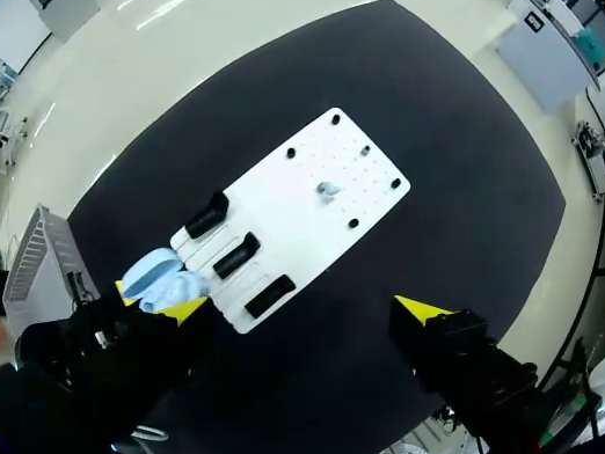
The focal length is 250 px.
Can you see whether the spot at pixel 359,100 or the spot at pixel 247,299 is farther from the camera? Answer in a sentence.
In terms of distance to the camera, between the spot at pixel 359,100 and the spot at pixel 247,299 the larger belongs to the spot at pixel 359,100.
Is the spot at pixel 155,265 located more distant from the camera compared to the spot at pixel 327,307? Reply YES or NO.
NO
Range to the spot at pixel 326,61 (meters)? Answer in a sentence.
The range from the camera to the spot at pixel 326,61 is 0.341 metres.
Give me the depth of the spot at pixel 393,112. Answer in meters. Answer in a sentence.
The range from the camera to the spot at pixel 393,112 is 0.329 metres.
